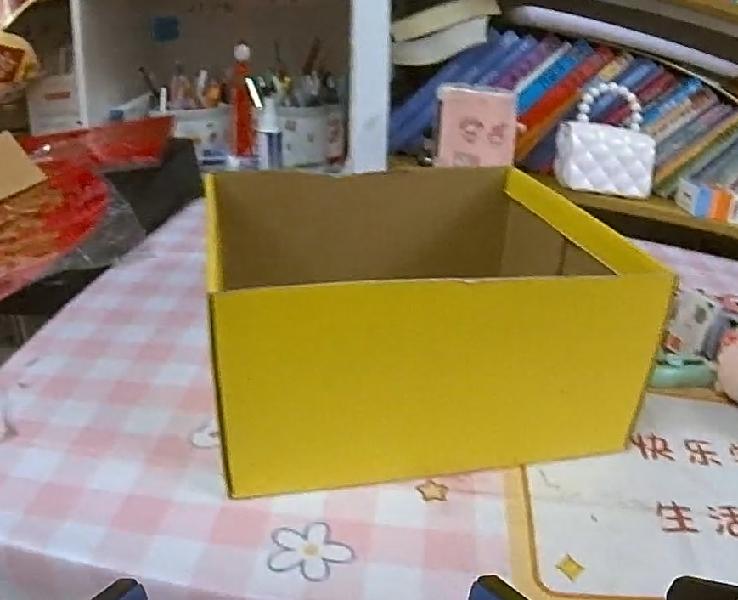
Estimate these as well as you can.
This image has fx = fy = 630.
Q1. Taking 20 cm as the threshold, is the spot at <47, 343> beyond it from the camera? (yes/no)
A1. yes

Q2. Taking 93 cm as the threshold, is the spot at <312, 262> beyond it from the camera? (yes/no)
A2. no

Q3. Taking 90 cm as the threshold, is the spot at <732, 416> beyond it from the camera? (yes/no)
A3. no

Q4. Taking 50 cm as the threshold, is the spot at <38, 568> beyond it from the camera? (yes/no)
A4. no

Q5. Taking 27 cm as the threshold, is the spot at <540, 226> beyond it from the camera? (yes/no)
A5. yes

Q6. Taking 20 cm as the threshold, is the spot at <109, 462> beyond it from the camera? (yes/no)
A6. yes

